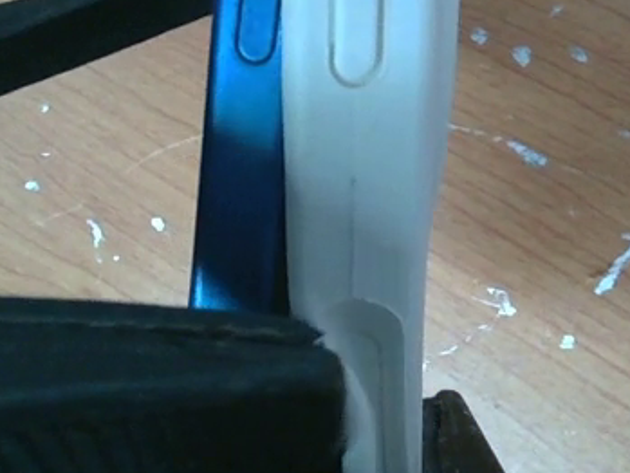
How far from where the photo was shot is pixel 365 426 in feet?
0.218

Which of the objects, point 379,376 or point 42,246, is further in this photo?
point 42,246

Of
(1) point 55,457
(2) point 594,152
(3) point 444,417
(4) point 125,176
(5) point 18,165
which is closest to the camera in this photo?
(1) point 55,457

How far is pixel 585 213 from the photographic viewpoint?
166 mm

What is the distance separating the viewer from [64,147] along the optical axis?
246mm

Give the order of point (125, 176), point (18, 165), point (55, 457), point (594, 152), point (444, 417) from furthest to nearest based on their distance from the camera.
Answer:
point (18, 165) > point (125, 176) > point (594, 152) > point (444, 417) > point (55, 457)

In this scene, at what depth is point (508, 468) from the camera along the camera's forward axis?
17.9 centimetres

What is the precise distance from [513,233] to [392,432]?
117 millimetres

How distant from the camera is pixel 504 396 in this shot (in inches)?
7.03

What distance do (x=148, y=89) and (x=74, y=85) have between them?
0.032 m

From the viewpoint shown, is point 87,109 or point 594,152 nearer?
point 594,152

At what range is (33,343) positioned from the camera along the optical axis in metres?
0.052

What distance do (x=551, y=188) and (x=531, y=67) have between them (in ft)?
0.100

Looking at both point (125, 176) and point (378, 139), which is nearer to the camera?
point (378, 139)

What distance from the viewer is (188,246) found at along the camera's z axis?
223 mm

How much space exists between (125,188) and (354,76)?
18.9 cm

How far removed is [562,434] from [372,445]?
0.401 feet

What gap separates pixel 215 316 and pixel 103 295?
193 millimetres

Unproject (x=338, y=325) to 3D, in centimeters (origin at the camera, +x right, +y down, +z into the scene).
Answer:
(0.2, 0.8, 6.3)

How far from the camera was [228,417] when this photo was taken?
6.0cm

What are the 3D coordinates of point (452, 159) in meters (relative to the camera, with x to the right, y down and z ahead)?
(0.036, -0.020, 0.181)

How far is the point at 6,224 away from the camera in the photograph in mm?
261

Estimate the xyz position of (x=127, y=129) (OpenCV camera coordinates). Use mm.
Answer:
(-60, -35, 232)
